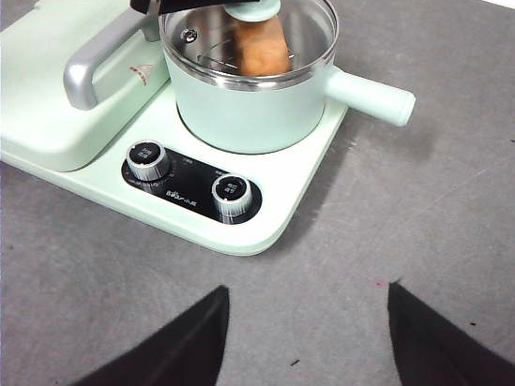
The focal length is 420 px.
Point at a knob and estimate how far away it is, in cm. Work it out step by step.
Position in the image: (148, 161)
Edges: (140, 142), (156, 179)
Size in the image = sqrt((156 - 140)**2 + (179 - 142)**2) = 40 px
True size ~ 3.6 cm
Distance = focal length * true size / size in the image = 420 * 3.6 / 40 = 37.8 cm
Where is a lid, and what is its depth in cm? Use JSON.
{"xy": [197, 35], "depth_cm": 39.7}
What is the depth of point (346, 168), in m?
0.475
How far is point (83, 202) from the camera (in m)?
0.427
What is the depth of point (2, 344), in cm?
34.8
